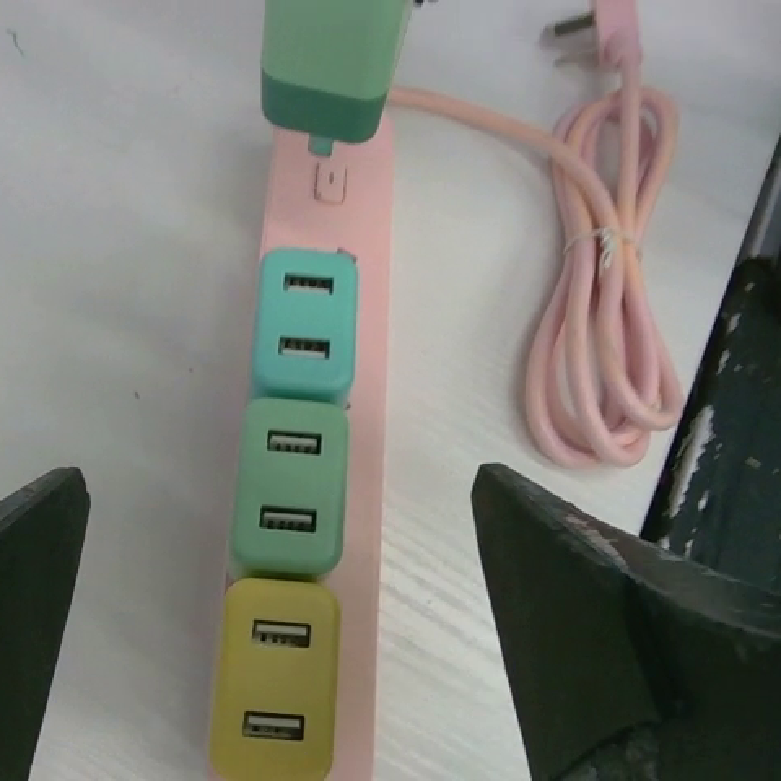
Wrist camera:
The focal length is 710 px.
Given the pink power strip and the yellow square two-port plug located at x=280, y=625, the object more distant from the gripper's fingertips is the pink power strip.
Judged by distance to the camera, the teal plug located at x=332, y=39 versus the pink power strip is closer.
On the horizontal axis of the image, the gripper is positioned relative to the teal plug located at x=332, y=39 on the left.
